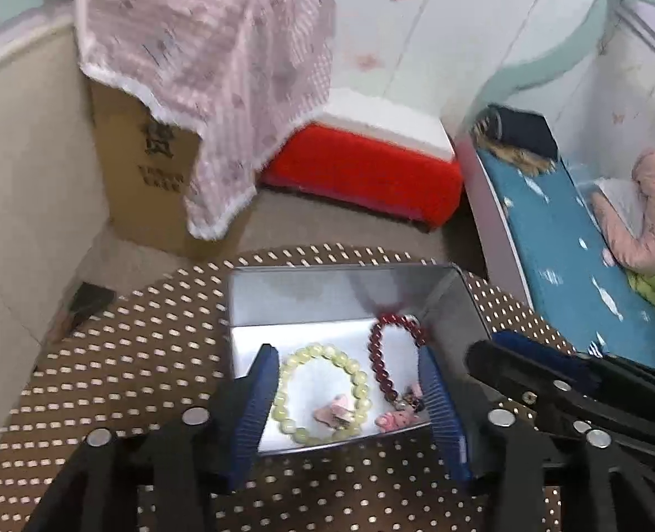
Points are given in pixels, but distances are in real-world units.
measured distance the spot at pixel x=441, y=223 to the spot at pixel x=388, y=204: 0.250 m
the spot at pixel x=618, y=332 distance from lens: 0.750 m
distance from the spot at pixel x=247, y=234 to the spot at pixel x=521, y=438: 1.212 m
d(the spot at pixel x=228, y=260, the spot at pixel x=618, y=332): 1.090 m
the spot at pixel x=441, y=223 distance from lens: 1.387 m
